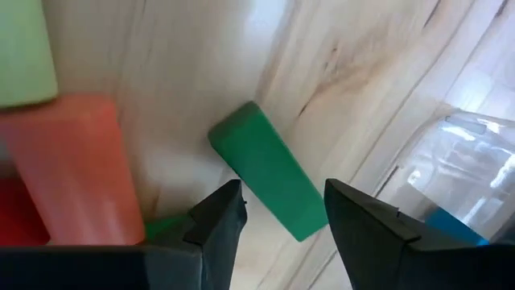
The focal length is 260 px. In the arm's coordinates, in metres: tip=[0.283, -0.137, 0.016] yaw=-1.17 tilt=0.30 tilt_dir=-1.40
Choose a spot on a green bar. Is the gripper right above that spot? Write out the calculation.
Green bar: at (269, 171)
Where the gripper would land: (283, 184)
Gap right in the image ~ -0.005 m
Gap up in the image ~ 0.008 m
Image right, in the arm's axes = (cos(yaw), sin(yaw)) = (cos(-1.17), sin(-1.17)) = (0.390, -0.921)
Image up, in the arm's axes = (-sin(yaw), cos(yaw)) = (0.921, 0.390)
Move = gap right * image right + gap up * image up = -0.005 * (0.390, -0.921) + 0.008 * (0.921, 0.390) = (0.005, 0.008) m
Target = tip + move = (0.283, -0.137) + (0.005, 0.008) = (0.288, -0.129) m
Distance to move = sqrt(0.005**2 + 0.008**2) = 0.009 m
Lined up (within 0.02 m)? 0.009 < 0.02, so yes
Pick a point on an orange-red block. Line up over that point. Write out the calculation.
Orange-red block: at (76, 164)
Where the gripper would land: (283, 184)
Gap right in the image ~ -0.070 m
Gap up in the image ~ 0.025 m
Image right, in the arm's axes = (cos(yaw), sin(yaw)) = (cos(-1.17), sin(-1.17)) = (0.390, -0.921)
Image up, in the arm's axes = (-sin(yaw), cos(yaw)) = (0.921, 0.390)
Move = gap right * image right + gap up * image up = -0.070 * (0.390, -0.921) + 0.025 * (0.921, 0.390) = (-0.004, 0.074) m
Target = tip + move = (0.283, -0.137) + (-0.004, 0.074) = (0.279, -0.063) m
Distance to move = sqrt((-0.004)**2 + 0.074**2) = 0.074 m
Lined up before the move (within 0.02 m)? 0.074 >= 0.02, so no
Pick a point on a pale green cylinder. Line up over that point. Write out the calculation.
Pale green cylinder: at (23, 52)
Where the gripper would land: (283, 184)
Gap right in the image ~ -0.075 m
Gap up in the image ~ 0.057 m
Image right, in the arm's axes = (cos(yaw), sin(yaw)) = (cos(-1.17), sin(-1.17)) = (0.390, -0.921)
Image up, in the arm's axes = (-sin(yaw), cos(yaw)) = (0.921, 0.390)
Move = gap right * image right + gap up * image up = -0.075 * (0.390, -0.921) + 0.057 * (0.921, 0.390) = (0.023, 0.091) m
Target = tip + move = (0.283, -0.137) + (0.023, 0.091) = (0.306, -0.046) m
Distance to move = sqrt(0.023**2 + 0.091**2) = 0.094 m
Lined up before the move (within 0.02 m)? 0.094 >= 0.02, so no
